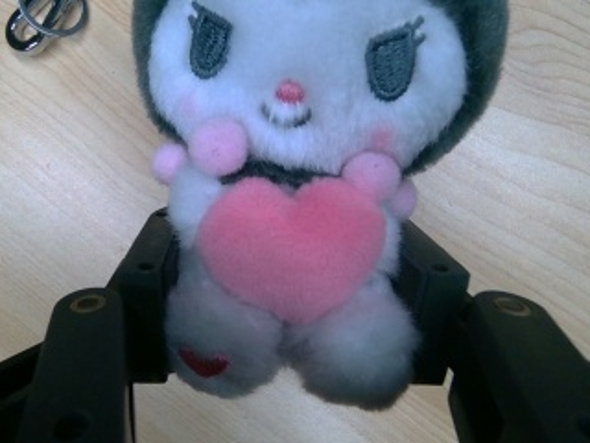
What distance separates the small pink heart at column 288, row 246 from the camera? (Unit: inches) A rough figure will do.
approx. 3 inches
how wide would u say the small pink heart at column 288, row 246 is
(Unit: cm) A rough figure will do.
approx. 3 centimeters
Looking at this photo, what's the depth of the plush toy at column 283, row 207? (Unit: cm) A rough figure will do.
approx. 7 centimeters
